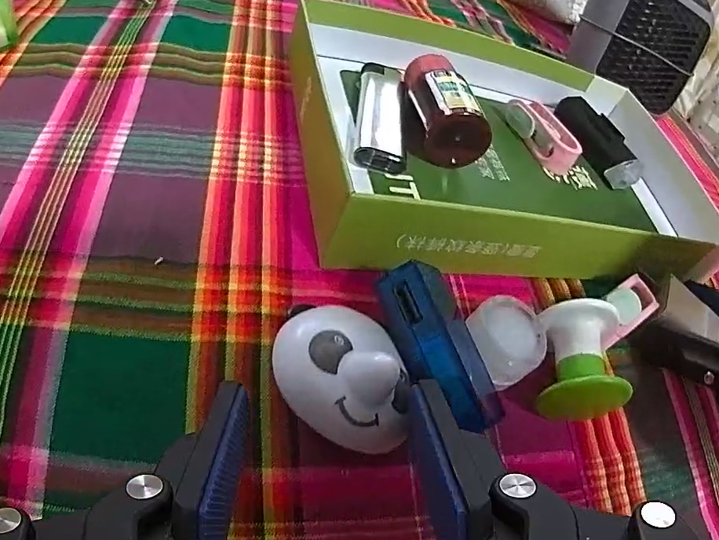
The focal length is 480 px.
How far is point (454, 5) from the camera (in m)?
0.379
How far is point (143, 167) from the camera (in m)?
0.170
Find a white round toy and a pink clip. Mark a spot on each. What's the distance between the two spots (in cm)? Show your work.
White round toy: at (341, 378), depth ≈ 11.5 cm
Pink clip: at (538, 126), depth ≈ 23.7 cm
Gap in the image plane ≈ 15.2 cm
Depth gap = 23.7 − 11.5 = 12.2 cm
Distance = √(gap in the image plane² + depth gap²) = √(15.2² + 12.2²) = 19.5 cm
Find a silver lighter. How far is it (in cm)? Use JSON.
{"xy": [381, 97], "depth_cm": 21.4}
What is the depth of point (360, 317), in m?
0.132
